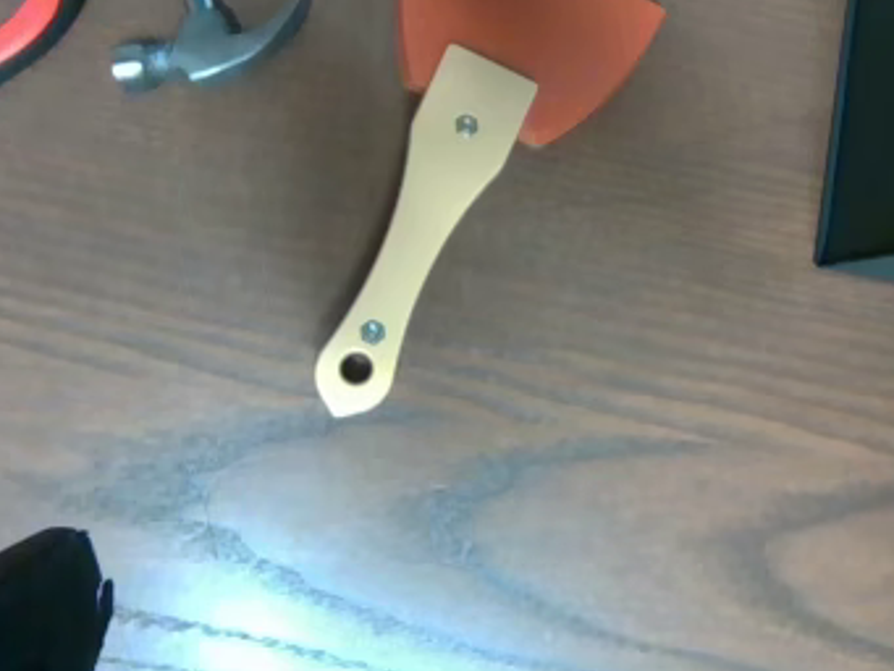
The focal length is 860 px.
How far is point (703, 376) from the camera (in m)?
0.308
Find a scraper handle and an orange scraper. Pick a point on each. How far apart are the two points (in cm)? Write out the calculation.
Scraper handle: pixel (470, 119), depth ≈ 28.5 cm
Orange scraper: pixel (523, 30), depth ≈ 29.9 cm
Difference in the image plane ≈ 3.8 cm
Depth difference = 29.9 − 28.5 = 1.4 cm
Straight-line distance = √(difference in the image plane² + depth difference²) = √(3.8² + 1.4²) = 4.0 cm
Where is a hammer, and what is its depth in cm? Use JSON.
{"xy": [213, 48], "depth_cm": 27.6}
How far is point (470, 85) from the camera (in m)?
0.286
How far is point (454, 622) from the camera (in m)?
0.285
